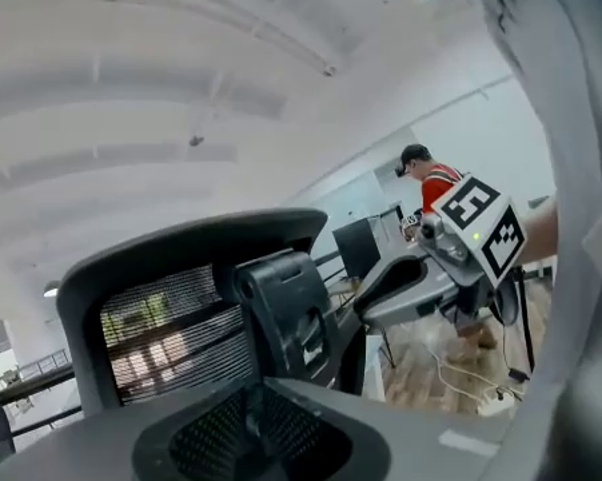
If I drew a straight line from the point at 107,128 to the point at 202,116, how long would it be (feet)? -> They're about 4.7 ft apart.
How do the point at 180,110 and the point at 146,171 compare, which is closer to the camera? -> Pretty sure it's the point at 180,110.
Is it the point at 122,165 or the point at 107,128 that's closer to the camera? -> The point at 107,128 is nearer the lens.
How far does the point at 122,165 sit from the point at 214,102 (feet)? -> It's about 6.1 ft.
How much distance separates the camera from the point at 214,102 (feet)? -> Close to 8.8 ft.
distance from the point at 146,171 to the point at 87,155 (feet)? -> Roughly 3.6 ft.
